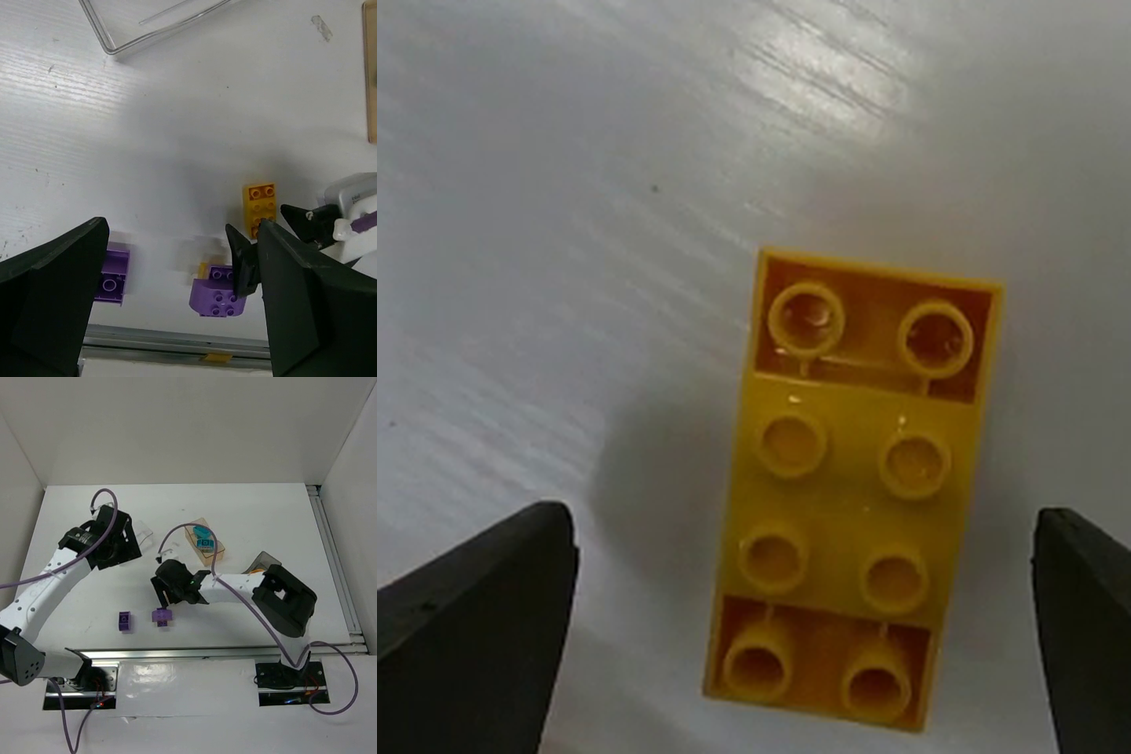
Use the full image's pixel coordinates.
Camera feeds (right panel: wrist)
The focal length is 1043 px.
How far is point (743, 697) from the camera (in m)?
0.14
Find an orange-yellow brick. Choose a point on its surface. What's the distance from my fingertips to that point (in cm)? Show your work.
Where the fingertips would meet: pixel (798, 531), depth: about 14.9 cm
Orange-yellow brick: pixel (854, 485), depth: about 13.5 cm
Forward = object depth - fingertip depth = 13.5 - 14.9 = -1.4 cm
Right of the fingertips: about 0.8 cm
Down from the fingertips: about -0.8 cm
Straight-line distance = sqrt(forward^2 + right^2 + down^2) = sqrt((-1.4)^2 + 0.8^2 + (-0.8)^2) = 1.8 cm
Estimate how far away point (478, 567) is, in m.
0.12
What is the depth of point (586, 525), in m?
0.16
